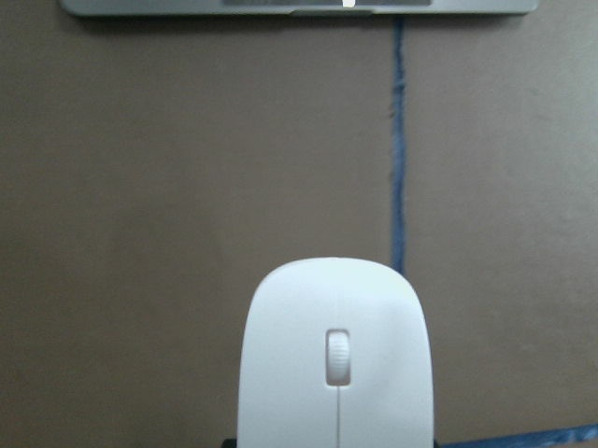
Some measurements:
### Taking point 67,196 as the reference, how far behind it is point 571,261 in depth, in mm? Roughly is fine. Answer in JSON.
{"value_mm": 65}

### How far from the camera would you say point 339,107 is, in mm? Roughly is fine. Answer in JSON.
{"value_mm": 262}

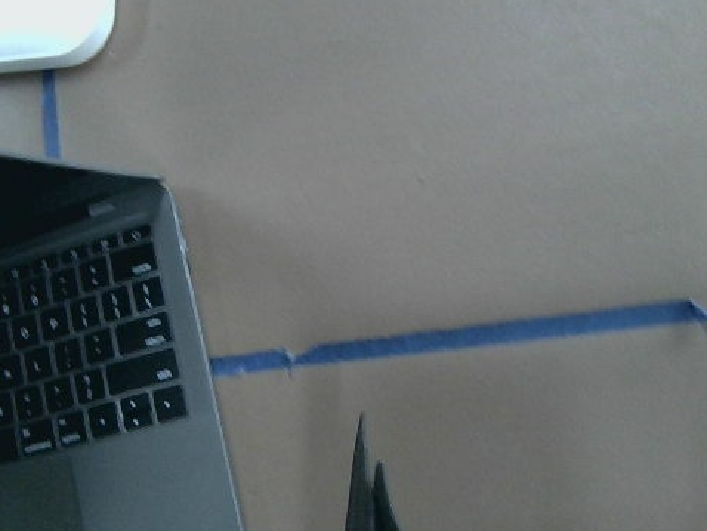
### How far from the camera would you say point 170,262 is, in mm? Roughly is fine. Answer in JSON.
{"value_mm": 343}

